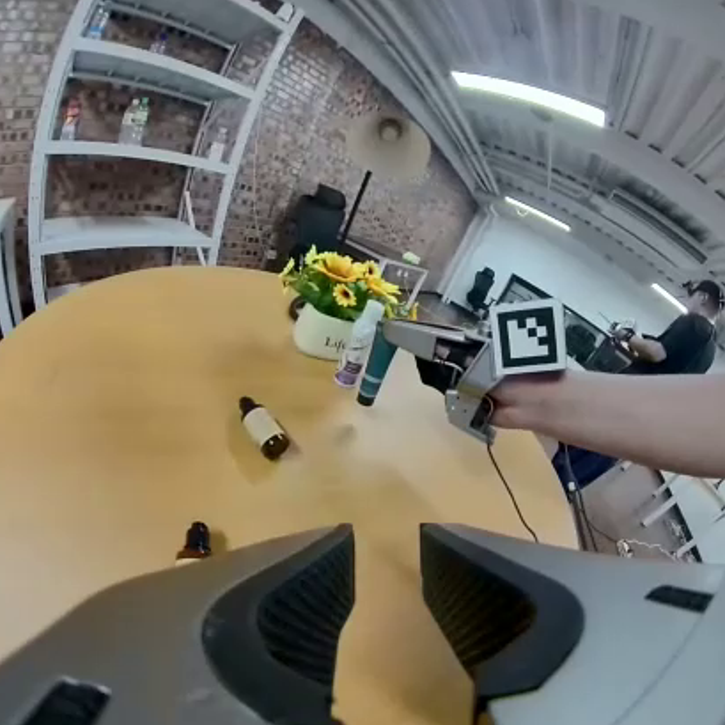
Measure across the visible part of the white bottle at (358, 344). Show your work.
True span ≈ 14.0 cm
Edges: (343, 385), (375, 300)
Apparent span = √((375 - 343)² + (385 - 300)²) = 91 px
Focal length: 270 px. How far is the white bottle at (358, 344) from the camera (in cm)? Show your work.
Depth = focal length · true span / apparent span = 270 · 14.0 / 91 = 41.5 cm
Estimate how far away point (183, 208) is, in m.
1.423
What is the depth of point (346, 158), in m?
2.250
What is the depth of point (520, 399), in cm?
25.3
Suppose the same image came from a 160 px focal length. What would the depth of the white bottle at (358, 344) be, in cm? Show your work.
Depth = focal length · true span / apparent span = 160 · 14.0 / 91 = 24.6 cm
